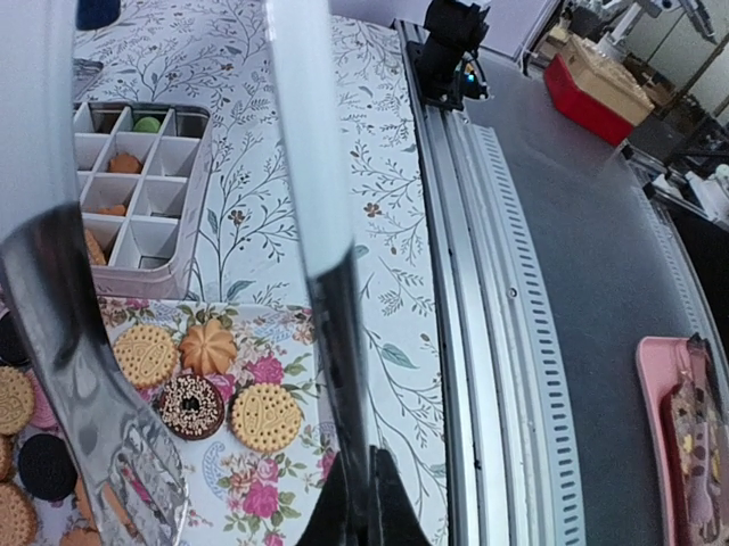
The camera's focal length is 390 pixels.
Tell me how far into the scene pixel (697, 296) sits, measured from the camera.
0.506m
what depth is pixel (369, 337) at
0.309m
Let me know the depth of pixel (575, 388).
0.335m
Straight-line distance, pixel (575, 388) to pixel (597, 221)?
0.280m
